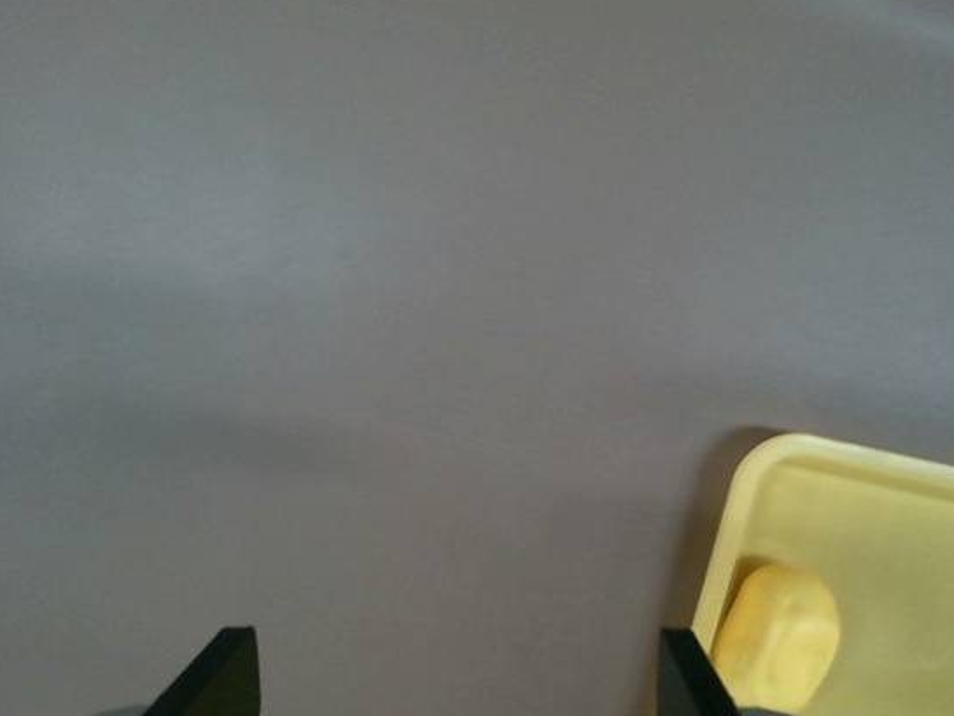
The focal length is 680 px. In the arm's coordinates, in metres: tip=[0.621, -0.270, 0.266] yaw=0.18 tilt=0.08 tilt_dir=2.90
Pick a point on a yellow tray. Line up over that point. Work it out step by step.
Yellow tray: pixel (935, 555)
Spot straight below the gripper: (519, 487)
Error right in the image: about 0.265 m
Error up in the image: about -0.045 m
Image right, in the arm's axes = (cos(yaw), sin(yaw)) = (cos(0.18), sin(0.18)) = (0.984, 0.179)
Image up, in the arm's axes = (-sin(yaw), cos(yaw)) = (-0.179, 0.984)
Move = error right * image right + error up * image up = 0.265 * (0.984, 0.179) + (-0.045) * (-0.179, 0.984) = (0.269, 0.003) m
New position = tip + move = (0.621, -0.270) + (0.269, 0.003) = (0.890, -0.267) m
Length of the move = sqrt(0.269^2 + 0.003^2) = 0.269 m
Lined up to begin with (within 0.02 m)? 0.269 >= 0.02, so no
